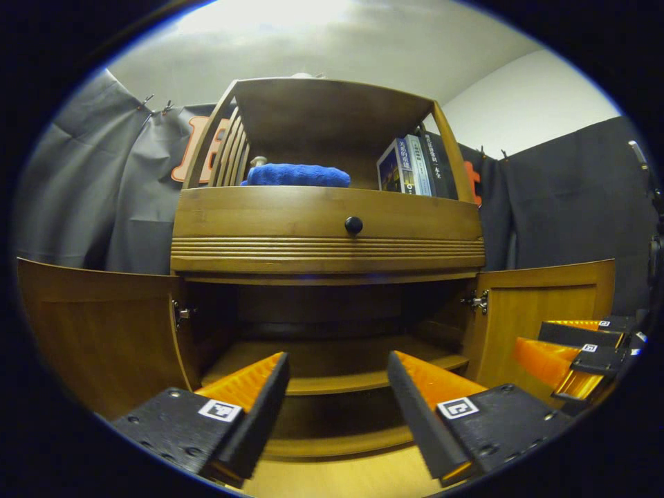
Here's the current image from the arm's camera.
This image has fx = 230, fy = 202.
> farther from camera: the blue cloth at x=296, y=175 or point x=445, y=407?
The farther one is the blue cloth at x=296, y=175.
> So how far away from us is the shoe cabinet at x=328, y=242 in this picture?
It's about 0.305 metres away.
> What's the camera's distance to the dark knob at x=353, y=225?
I'd estimate 0.304 metres.
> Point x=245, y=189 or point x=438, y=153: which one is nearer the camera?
Point x=245, y=189 sits closer.
